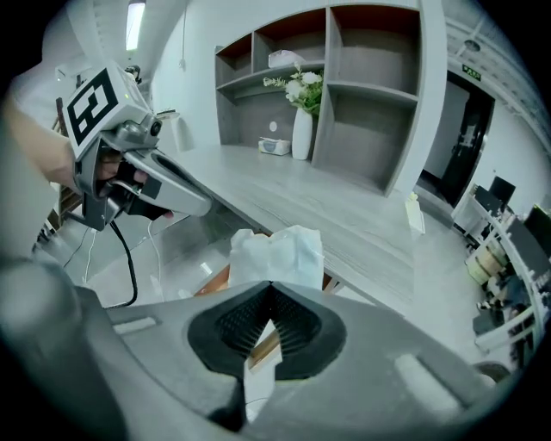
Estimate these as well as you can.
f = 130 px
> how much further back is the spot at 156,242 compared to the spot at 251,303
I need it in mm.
644 mm.
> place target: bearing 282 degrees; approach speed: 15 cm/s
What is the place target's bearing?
The place target's bearing is 282 degrees.
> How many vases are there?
There is one vase.
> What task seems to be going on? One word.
Grasping
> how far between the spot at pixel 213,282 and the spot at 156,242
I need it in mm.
843 mm.
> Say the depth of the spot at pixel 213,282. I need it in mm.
246 mm.
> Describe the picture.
A fisheye view from a gripper shows its dark jaws near a pale, crumpled item, with a second hand-held gripper bearing a black-and-white marker on the left, and a grey desk with shelves and a vase of white flowers behind.
